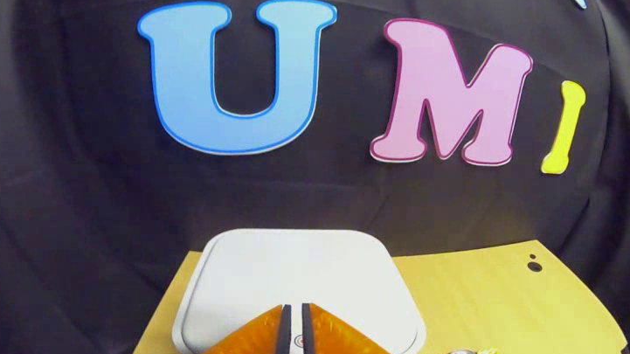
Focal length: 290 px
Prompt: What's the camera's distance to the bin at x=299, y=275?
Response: About 258 mm

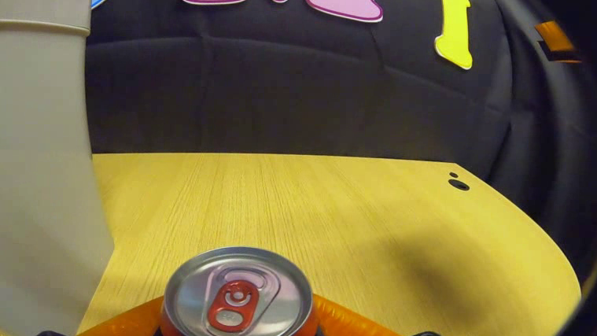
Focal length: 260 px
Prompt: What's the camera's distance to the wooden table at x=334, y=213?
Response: About 359 mm

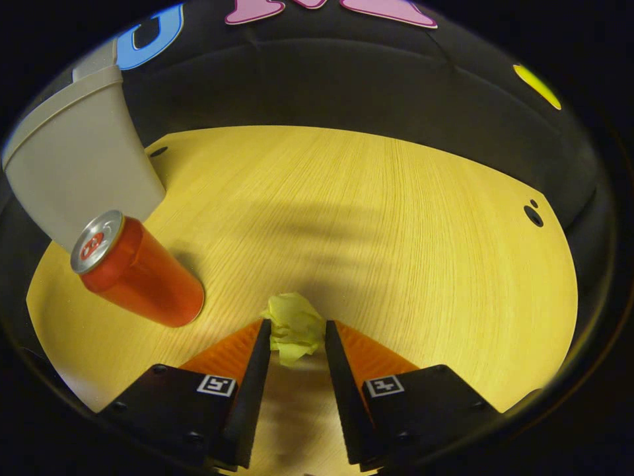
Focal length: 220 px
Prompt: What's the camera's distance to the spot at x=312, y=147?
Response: About 333 mm

